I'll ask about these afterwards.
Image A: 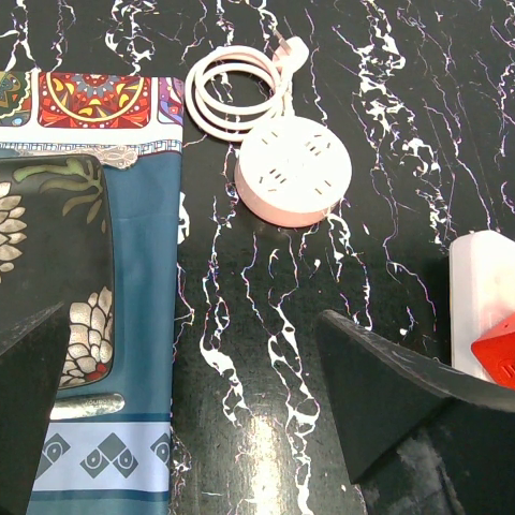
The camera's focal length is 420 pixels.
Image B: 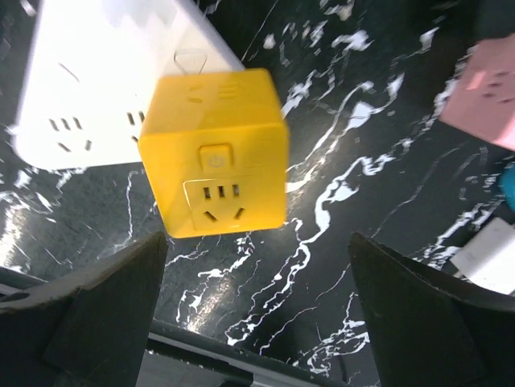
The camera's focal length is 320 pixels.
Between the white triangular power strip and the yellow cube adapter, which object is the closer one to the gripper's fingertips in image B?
The yellow cube adapter
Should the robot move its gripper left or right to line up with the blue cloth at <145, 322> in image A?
Left
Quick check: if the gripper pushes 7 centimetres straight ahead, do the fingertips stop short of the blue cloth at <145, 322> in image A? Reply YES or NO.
YES
